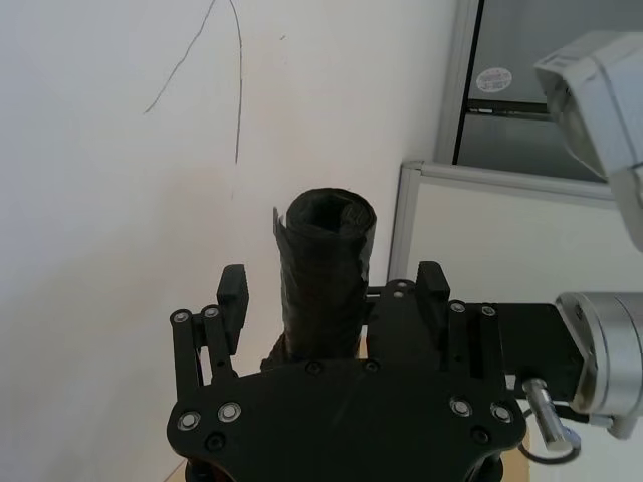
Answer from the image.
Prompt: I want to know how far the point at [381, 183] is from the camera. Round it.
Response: 77 centimetres

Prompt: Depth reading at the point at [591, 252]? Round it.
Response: 82 centimetres

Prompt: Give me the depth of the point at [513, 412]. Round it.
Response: 11 centimetres

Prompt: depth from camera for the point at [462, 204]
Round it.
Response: 89 centimetres

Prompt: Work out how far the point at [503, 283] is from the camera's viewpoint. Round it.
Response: 90 centimetres

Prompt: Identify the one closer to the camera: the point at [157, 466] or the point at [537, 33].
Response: the point at [157, 466]

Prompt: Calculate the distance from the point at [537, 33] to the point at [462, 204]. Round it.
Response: 60 centimetres

